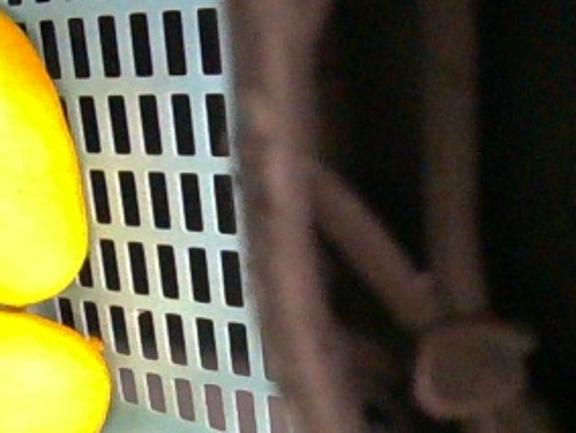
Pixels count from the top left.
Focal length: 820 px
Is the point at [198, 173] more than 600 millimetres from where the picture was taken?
no
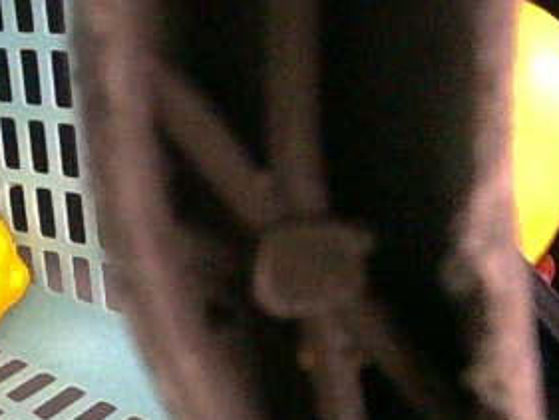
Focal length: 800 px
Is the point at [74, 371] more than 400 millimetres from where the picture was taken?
no
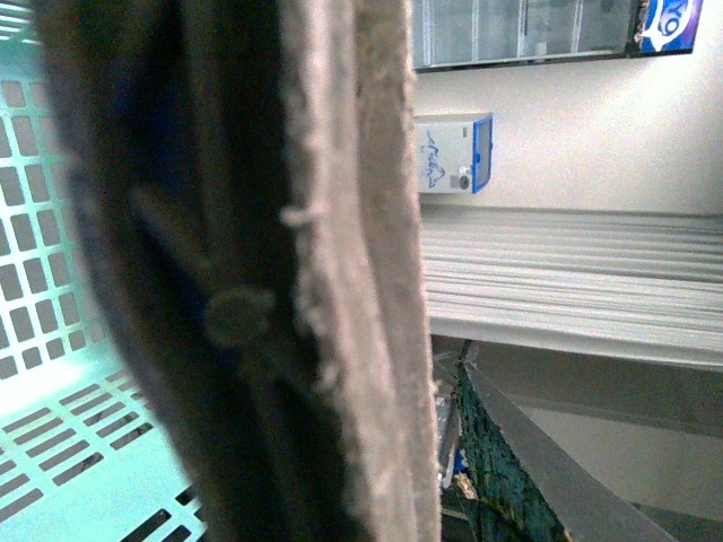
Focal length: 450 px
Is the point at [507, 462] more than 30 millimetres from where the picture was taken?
yes
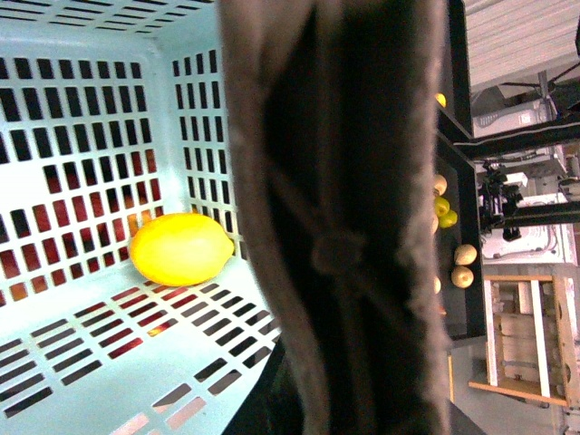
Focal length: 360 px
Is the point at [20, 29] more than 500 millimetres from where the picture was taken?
no
